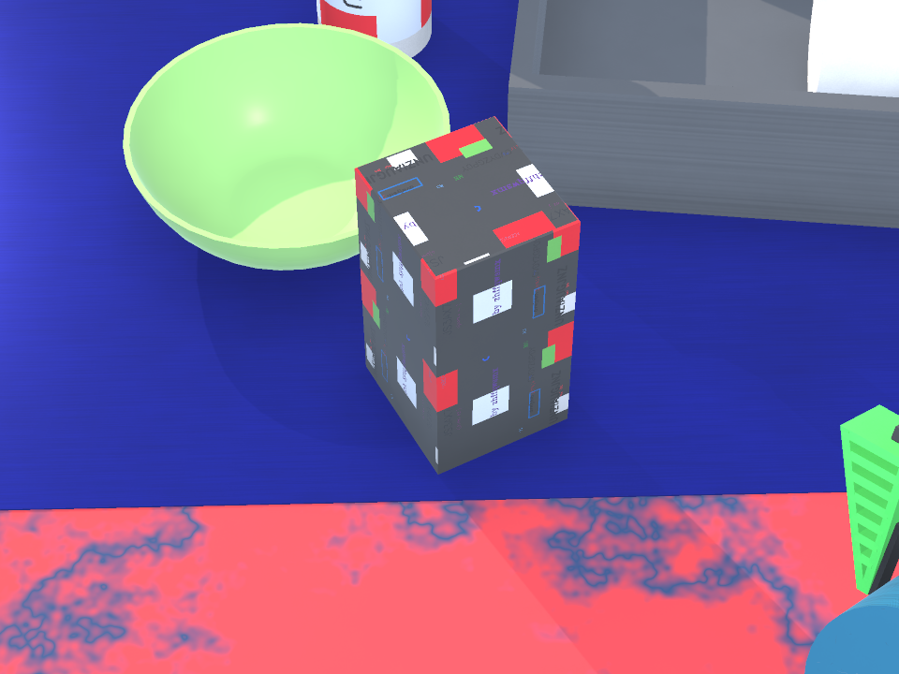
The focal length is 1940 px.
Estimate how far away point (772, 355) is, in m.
0.888
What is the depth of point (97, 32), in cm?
103.8
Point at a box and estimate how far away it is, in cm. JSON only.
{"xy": [467, 291], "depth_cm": 76.3}
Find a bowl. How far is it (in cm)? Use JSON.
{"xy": [275, 139], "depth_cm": 97.3}
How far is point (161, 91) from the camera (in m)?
0.939
